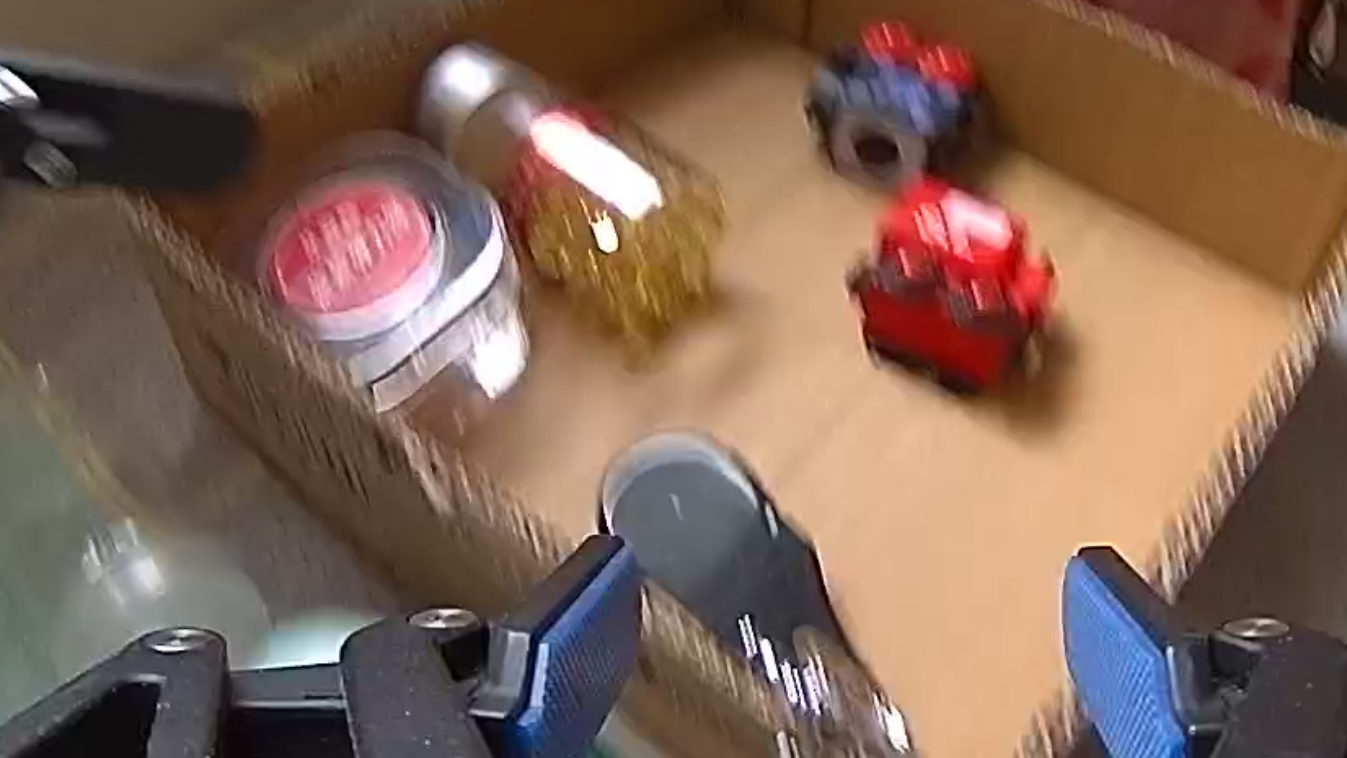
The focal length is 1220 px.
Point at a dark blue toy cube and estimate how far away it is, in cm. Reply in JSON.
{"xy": [897, 101], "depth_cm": 38.1}
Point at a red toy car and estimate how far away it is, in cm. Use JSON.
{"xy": [958, 289], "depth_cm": 32.4}
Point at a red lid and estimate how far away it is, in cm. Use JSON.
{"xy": [392, 264], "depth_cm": 29.3}
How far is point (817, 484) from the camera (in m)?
0.305
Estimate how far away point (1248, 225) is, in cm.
37.7
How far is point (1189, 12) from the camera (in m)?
1.024
